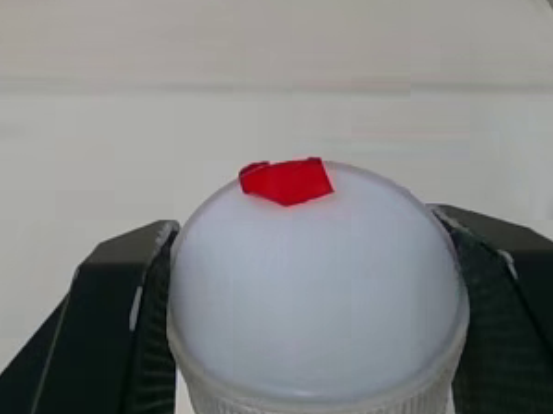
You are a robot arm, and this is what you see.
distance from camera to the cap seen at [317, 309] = 0.08 m.
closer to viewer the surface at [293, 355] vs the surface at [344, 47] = The surface at [293, 355].
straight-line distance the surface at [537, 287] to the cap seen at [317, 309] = 0.02 m.
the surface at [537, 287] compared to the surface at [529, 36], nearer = The surface at [537, 287].
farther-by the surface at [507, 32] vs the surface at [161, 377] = 0.22 m.
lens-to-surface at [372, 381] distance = 0.08 m.
